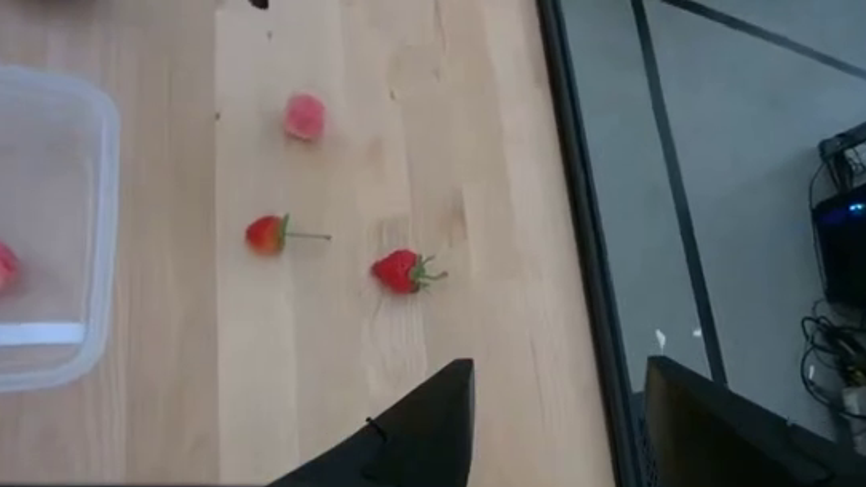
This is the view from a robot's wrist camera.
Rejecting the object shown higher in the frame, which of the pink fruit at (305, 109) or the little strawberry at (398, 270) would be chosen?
the little strawberry
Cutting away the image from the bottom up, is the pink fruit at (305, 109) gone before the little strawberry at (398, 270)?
no
